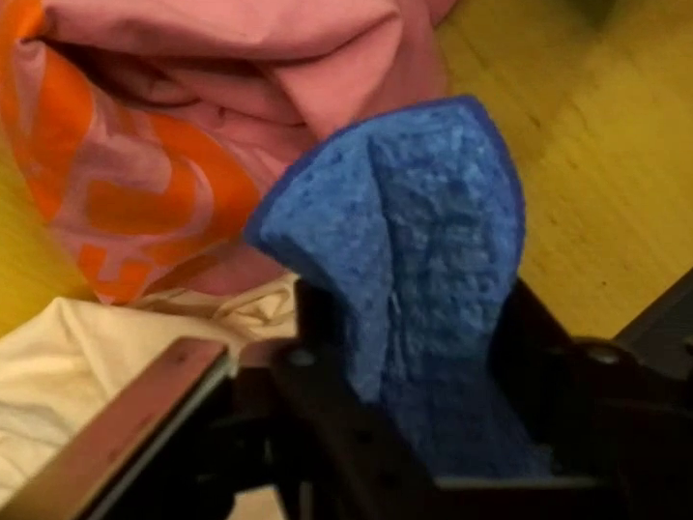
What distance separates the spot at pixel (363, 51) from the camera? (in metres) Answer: It's about 0.232 metres away.
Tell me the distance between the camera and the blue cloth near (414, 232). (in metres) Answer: The camera is 0.146 metres from the blue cloth near (414, 232).
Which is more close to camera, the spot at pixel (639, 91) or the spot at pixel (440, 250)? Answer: the spot at pixel (440, 250)
